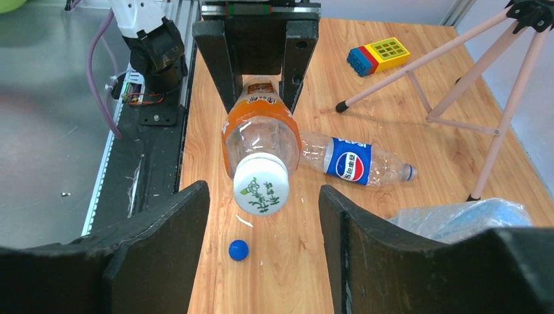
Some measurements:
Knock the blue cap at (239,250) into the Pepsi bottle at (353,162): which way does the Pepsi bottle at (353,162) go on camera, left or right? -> right
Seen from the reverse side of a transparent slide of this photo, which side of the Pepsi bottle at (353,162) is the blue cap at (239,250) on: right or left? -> right
